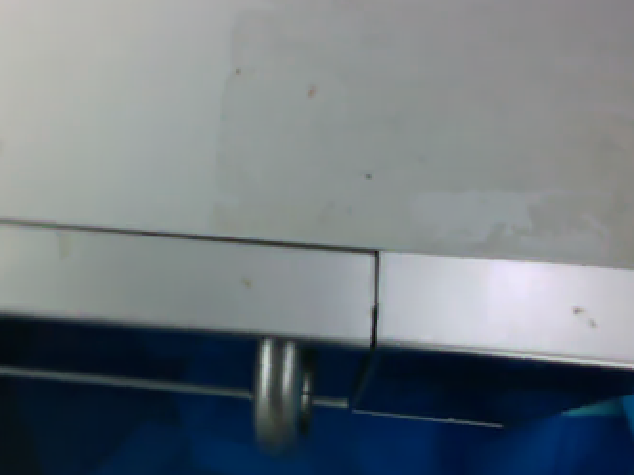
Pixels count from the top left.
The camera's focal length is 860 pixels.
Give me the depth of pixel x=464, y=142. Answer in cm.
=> 21.6 cm.
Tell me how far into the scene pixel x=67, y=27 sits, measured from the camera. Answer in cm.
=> 22.5 cm.
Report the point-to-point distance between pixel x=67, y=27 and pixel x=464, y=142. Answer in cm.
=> 10.6 cm.
